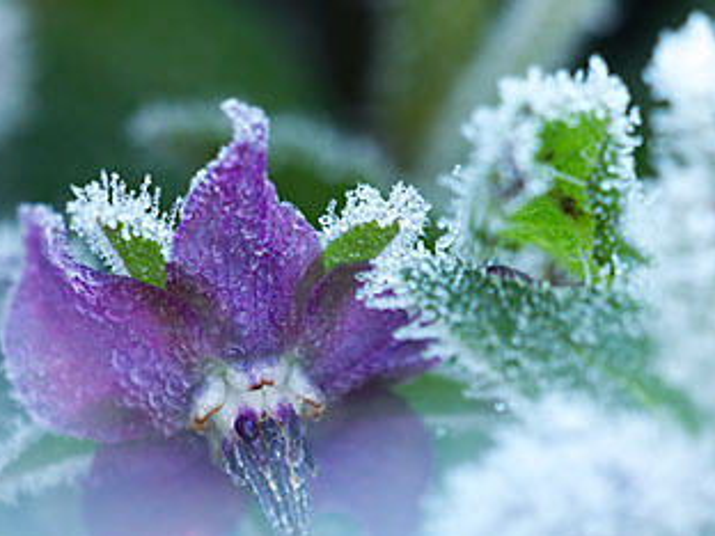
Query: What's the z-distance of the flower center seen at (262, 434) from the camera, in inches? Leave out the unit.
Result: 5.0
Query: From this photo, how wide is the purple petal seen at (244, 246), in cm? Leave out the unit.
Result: 0.8
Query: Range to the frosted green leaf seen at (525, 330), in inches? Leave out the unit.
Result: 4.7
